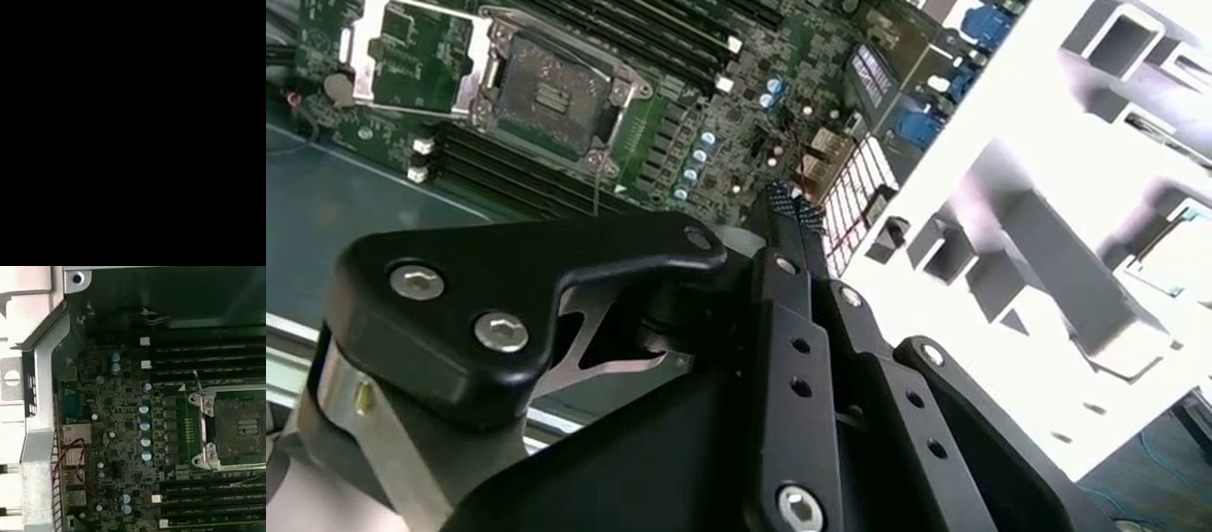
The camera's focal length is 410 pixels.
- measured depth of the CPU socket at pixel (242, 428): 14.3 inches
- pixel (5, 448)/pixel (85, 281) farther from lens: pixel (5, 448)
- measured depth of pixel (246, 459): 14.2 inches
